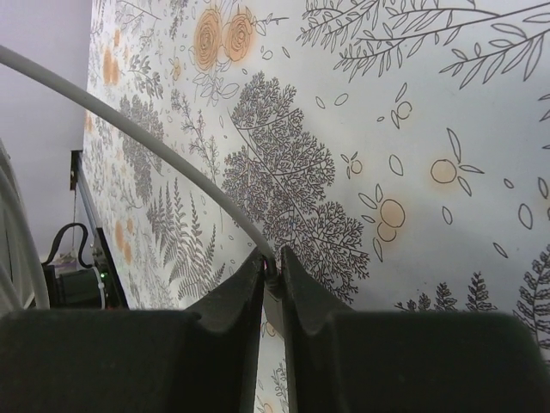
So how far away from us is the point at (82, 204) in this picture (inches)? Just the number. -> 25.7
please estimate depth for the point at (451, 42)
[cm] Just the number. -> 10.6
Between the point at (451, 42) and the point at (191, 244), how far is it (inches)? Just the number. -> 8.6
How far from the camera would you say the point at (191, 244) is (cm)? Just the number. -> 26.8
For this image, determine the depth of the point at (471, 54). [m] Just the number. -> 0.102
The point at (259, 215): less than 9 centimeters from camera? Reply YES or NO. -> NO
